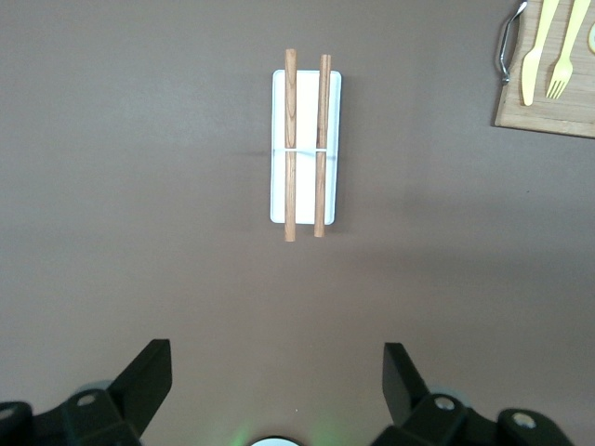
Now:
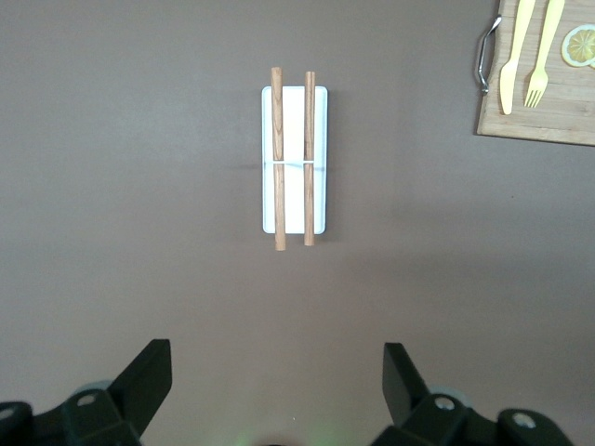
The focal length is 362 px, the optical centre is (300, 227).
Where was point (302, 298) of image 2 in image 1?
[309, 290]
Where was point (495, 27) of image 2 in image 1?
[519, 12]
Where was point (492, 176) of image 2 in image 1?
[508, 169]
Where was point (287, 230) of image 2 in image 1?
[297, 221]
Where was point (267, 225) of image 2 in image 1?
[275, 214]
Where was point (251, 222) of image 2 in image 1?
[258, 211]
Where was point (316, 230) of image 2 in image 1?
[326, 221]
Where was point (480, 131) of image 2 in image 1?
[498, 122]
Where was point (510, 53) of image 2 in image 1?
[535, 40]
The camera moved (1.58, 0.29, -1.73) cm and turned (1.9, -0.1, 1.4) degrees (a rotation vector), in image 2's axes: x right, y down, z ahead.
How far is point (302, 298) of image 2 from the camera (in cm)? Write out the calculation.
In image 1: (309, 290)
Lens distortion: small
Corrected for the turn = (309, 290) rotated by (-1.9, 0.1, -1.4) degrees = (311, 302)
Parallax in x = 311 - 302 = 9 px, too small to triangulate
Depth by eye: about 64.8 cm
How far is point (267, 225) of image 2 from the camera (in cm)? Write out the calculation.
In image 1: (275, 214)
Lens distortion: small
Corrected for the turn = (275, 214) rotated by (-1.9, 0.1, -1.4) degrees = (275, 227)
Parallax in x = 275 - 267 = 8 px, too small to triangulate
Depth by eye: about 61.6 cm
